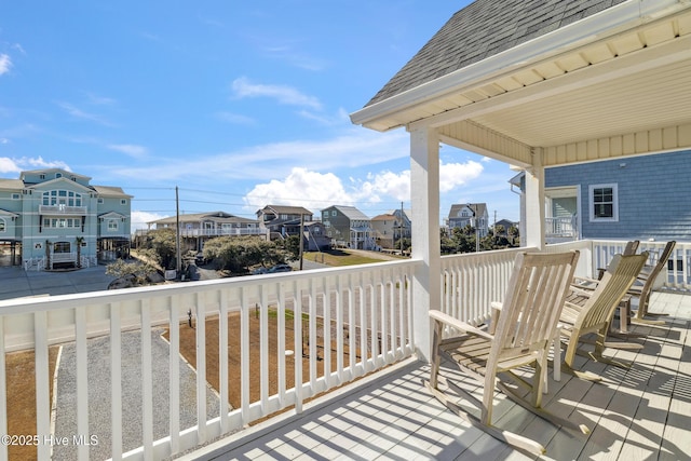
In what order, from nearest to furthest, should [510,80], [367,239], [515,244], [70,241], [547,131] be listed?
[510,80]
[547,131]
[70,241]
[515,244]
[367,239]

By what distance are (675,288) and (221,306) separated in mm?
8024

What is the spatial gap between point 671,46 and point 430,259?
2.14 m

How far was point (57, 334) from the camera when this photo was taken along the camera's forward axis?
1617 mm

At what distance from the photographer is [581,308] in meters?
2.85

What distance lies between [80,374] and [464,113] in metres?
3.14

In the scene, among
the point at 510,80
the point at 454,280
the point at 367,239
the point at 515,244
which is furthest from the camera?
the point at 367,239

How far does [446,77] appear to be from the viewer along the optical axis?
2535 millimetres

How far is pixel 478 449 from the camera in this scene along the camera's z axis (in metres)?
1.82

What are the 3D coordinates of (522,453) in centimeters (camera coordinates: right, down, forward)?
(95, 120, 179)

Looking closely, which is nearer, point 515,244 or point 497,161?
point 497,161

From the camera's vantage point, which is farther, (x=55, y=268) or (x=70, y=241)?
(x=70, y=241)

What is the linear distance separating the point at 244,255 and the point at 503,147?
7.22 m

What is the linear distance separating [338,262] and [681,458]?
7.30 metres

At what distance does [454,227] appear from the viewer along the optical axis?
1338 centimetres

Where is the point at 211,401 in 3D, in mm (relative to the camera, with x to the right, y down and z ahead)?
(-2430, 3083, 5992)

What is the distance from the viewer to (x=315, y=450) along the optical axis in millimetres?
1853

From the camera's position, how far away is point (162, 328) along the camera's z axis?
8.29 feet

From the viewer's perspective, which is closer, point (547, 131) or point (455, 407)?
point (455, 407)

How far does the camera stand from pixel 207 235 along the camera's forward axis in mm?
11688

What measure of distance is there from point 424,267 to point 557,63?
187cm

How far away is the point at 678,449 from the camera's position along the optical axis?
5.87 ft

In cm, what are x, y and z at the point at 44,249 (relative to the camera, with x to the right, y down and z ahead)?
(-514, 33, 567)
